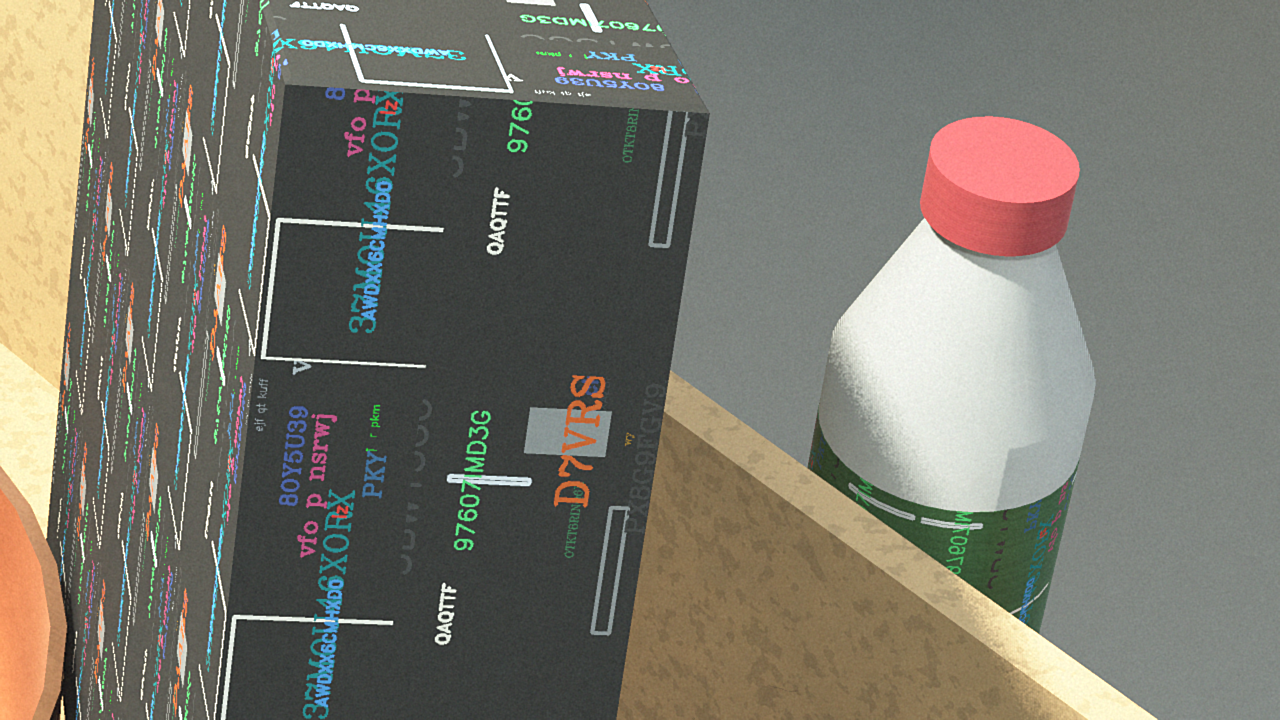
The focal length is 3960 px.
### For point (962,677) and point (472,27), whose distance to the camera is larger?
point (962,677)

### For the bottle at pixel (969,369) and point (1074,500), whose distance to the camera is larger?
point (1074,500)

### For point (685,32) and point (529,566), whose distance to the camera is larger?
point (685,32)

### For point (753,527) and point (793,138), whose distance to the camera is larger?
point (793,138)

